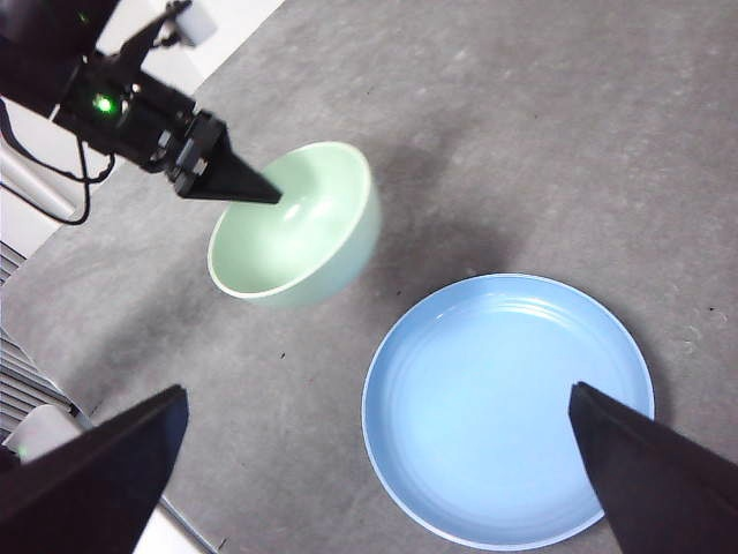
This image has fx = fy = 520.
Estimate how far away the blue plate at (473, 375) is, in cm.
36.7
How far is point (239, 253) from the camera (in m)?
0.413
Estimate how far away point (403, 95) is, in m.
0.635
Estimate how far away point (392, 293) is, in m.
0.472
